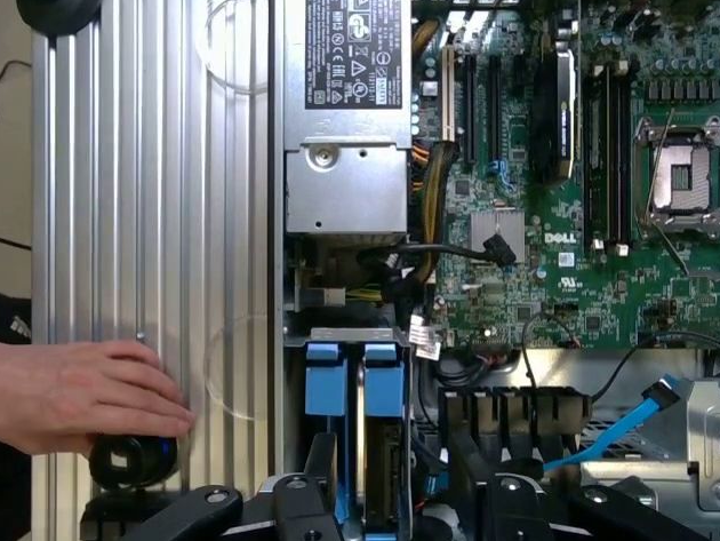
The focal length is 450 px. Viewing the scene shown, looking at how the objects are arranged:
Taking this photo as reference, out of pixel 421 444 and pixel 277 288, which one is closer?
pixel 277 288

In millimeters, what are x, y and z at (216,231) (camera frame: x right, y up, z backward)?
(-131, 35, -409)

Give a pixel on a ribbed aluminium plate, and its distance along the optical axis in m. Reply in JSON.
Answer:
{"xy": [156, 167], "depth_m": 0.410}

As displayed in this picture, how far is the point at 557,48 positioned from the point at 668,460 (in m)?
0.295

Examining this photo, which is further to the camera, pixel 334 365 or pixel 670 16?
pixel 670 16

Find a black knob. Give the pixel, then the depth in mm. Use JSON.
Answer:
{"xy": [133, 459], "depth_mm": 355}

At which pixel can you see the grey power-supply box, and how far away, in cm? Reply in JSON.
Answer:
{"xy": [343, 66], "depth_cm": 23.4}

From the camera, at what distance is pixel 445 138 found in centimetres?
36.9

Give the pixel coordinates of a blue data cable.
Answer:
(616, 431)

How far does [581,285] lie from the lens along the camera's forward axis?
14.94 inches

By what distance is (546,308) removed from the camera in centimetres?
38.0

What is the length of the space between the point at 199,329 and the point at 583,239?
34.6 centimetres

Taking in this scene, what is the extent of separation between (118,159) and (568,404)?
42.8cm

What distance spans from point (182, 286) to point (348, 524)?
25.4cm

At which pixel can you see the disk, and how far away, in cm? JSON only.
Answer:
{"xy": [381, 445], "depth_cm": 24.9}

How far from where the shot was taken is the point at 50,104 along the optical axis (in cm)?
41.2

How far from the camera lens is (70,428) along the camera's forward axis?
329 mm

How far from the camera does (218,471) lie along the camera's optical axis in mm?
404

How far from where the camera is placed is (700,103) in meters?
0.378

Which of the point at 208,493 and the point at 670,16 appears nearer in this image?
the point at 208,493

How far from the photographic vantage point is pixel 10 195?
1290 millimetres

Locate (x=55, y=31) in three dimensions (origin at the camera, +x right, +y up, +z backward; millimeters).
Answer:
(-277, 217, -407)
